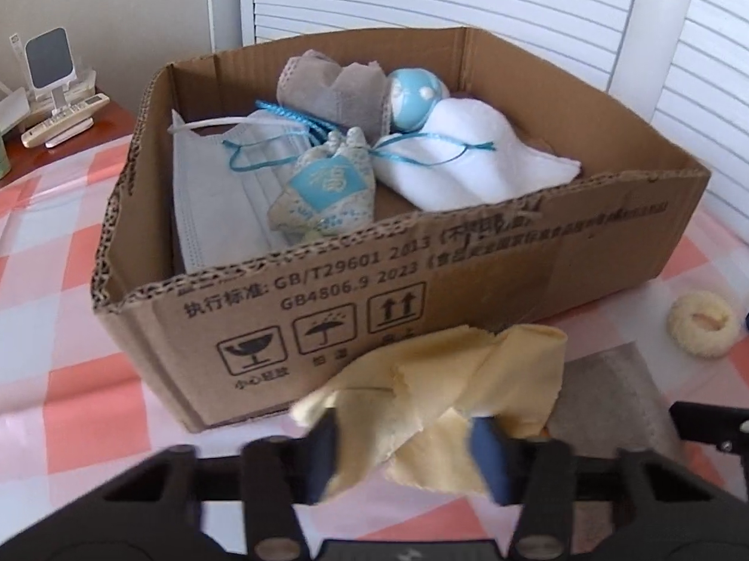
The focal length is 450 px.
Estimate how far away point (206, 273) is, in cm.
10.7
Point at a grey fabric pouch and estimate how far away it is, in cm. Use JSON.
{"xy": [617, 396], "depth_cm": 16.7}
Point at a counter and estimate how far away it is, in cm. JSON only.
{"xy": [44, 330], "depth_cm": 17.8}
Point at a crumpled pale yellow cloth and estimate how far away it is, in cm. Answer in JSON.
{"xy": [450, 384], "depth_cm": 13.9}
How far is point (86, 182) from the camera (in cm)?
26.4
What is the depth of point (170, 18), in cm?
64.0
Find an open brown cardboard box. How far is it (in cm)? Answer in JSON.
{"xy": [474, 277], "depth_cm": 15.2}
